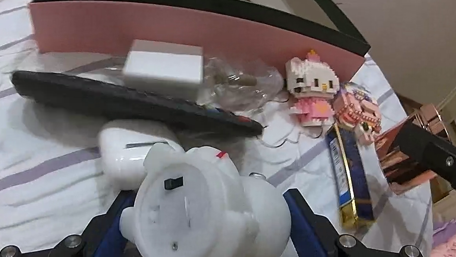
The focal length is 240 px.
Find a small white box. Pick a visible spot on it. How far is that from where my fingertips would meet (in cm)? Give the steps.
Where the fingertips would meet: at (207, 192), depth: about 13.1 cm
Small white box: at (162, 68), depth: about 14.5 cm
Forward = object depth - fingertip depth = 14.5 - 13.1 = 1.4 cm
Right of the fingertips: about -2.8 cm
Down from the fingertips: about -7.2 cm
Straight-line distance = sqrt(forward^2 + right^2 + down^2) = sqrt(1.4^2 + (-2.8)^2 + (-7.2)^2) = 7.9 cm
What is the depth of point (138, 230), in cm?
7.9
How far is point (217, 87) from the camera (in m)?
0.159
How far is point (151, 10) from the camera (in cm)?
14.1
